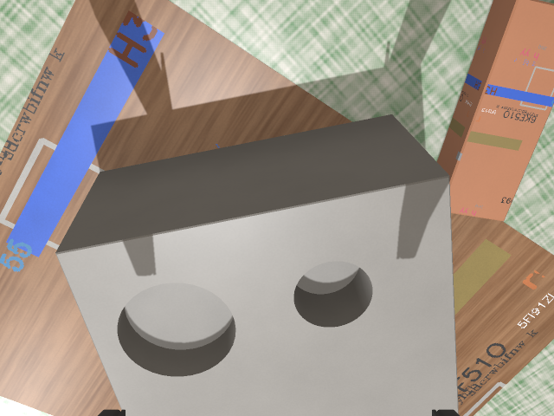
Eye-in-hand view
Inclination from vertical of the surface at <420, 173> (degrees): 0
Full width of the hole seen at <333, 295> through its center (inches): 1.3
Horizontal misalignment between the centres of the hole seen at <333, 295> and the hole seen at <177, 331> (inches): 2.6
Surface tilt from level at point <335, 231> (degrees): 0
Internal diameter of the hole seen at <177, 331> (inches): 1.9
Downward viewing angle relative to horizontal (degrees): 63
